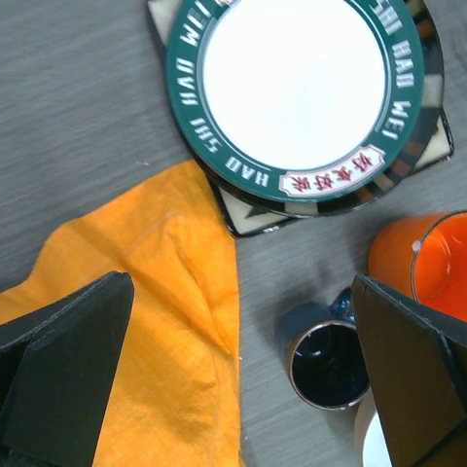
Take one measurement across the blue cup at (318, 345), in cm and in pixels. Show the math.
Actual span ~ 8.4 cm
Edge pixels: (307, 303), (335, 409)
Apparent span = sqrt((335 - 307)**2 + (409 - 303)**2) = 110 px
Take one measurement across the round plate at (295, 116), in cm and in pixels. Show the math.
Actual span ~ 19.3 cm
Edge pixels: (172, 107), (420, 107)
Apparent span = 420 - 172 = 248 px
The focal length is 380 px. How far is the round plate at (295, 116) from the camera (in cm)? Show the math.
Distance = focal length * actual span / apparent span = 380 * 19.3 / 248 = 29.6 cm
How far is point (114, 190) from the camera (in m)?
0.32
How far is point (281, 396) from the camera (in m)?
0.34
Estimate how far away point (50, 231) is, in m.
0.32
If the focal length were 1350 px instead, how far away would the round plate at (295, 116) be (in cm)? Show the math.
Distance = focal length * actual span / apparent span = 1350 * 19.3 / 248 = 105.1 cm
